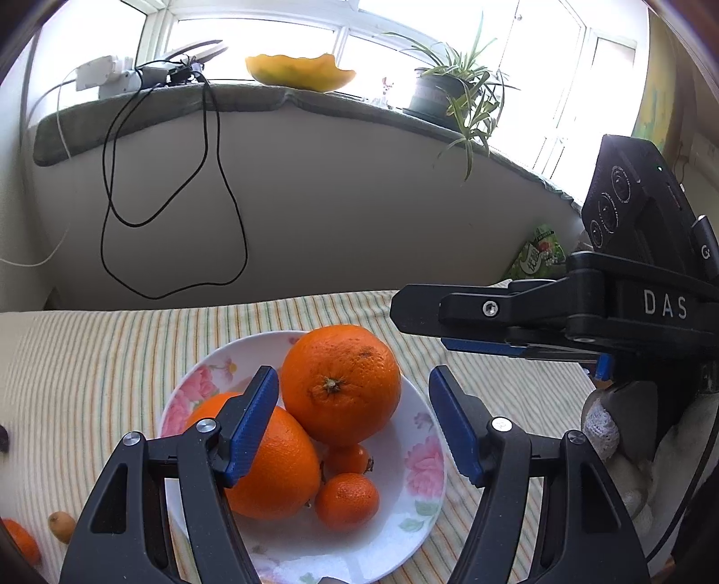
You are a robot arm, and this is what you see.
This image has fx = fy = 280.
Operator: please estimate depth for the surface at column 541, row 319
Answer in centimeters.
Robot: approximately 6.3 cm
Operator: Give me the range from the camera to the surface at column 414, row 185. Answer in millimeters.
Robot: approximately 460 mm
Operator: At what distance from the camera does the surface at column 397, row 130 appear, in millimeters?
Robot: approximately 377 mm
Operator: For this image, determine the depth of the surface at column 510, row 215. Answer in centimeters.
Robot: approximately 60.6 cm
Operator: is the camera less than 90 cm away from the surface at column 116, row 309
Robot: yep
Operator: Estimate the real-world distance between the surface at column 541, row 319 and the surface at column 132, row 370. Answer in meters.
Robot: approximately 0.251 m
